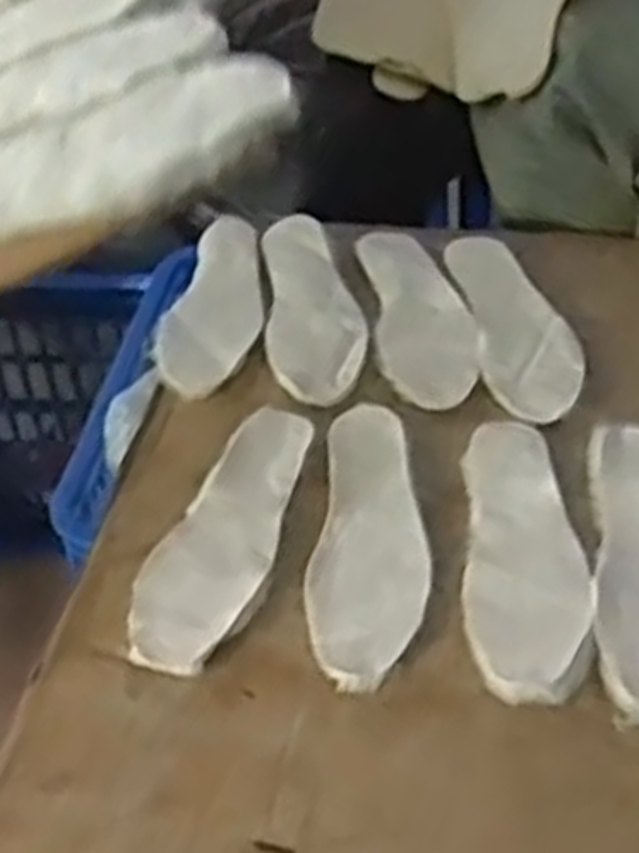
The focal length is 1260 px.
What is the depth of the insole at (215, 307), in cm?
125.3
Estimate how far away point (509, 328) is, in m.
1.188
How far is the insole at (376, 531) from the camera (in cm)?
99.9
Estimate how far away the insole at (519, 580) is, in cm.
97.4
